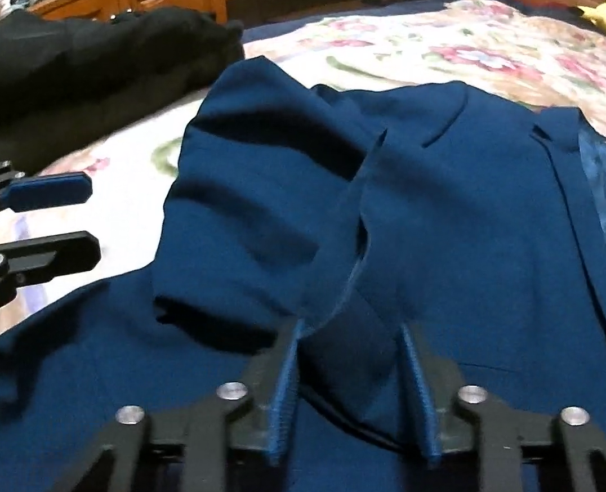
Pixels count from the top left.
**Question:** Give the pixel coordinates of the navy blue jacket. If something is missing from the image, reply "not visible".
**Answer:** <472, 224>

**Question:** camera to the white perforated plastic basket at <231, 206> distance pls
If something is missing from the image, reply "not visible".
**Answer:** not visible

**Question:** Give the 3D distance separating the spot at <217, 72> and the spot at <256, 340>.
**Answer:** Somewhere around 377 mm.

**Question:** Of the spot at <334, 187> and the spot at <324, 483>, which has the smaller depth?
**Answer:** The spot at <324, 483> is nearer the lens.

